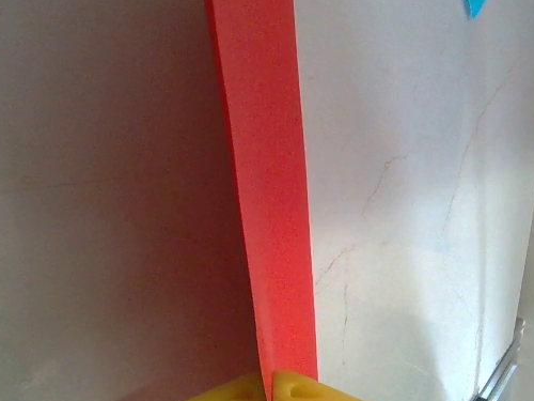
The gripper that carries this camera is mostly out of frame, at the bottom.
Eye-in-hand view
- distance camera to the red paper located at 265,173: 0.133 m.
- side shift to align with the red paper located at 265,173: Left by 0.002 m.
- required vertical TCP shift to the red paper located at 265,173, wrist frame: Up by 0.032 m.
